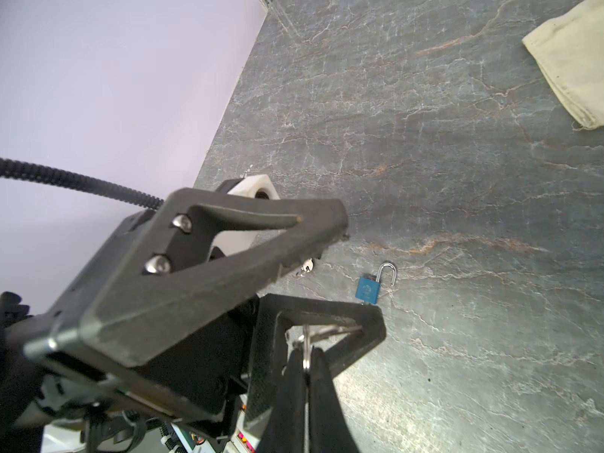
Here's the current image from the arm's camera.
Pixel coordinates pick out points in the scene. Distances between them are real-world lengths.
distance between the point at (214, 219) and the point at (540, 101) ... 349 millimetres
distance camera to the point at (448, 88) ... 318 millimetres
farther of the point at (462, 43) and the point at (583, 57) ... the point at (462, 43)
